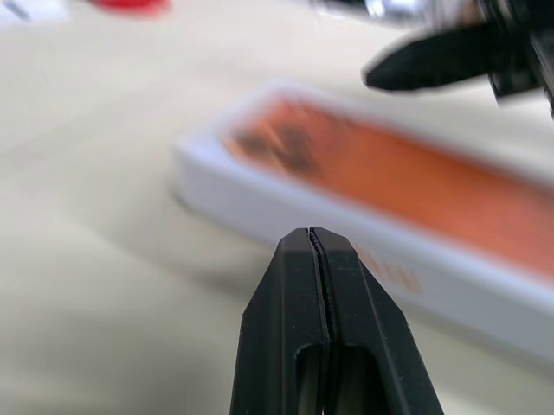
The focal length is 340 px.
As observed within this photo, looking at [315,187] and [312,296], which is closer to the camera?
[312,296]

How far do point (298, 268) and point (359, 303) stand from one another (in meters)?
0.01

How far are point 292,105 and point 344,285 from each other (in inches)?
3.77

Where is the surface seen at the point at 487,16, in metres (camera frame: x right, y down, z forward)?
(0.106, -0.097, 0.171)

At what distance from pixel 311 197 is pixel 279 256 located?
0.175 feet

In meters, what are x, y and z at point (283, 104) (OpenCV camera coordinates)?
(0.002, -0.043, 0.141)

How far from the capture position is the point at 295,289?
65mm

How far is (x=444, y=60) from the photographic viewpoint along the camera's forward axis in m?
0.18

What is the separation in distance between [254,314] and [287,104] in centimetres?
10.0

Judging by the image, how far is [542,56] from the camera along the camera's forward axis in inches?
6.09

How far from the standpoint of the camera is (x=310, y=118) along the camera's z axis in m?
0.14

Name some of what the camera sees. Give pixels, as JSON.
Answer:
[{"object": "box wall", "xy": [286, 208]}]

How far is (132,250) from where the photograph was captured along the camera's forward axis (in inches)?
5.44

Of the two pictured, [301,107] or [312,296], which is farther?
[301,107]

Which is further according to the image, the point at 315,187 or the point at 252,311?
the point at 315,187

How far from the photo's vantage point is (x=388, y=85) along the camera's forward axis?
19.5 cm

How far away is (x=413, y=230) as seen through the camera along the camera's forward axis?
0.389 feet

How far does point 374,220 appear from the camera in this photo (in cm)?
11.8
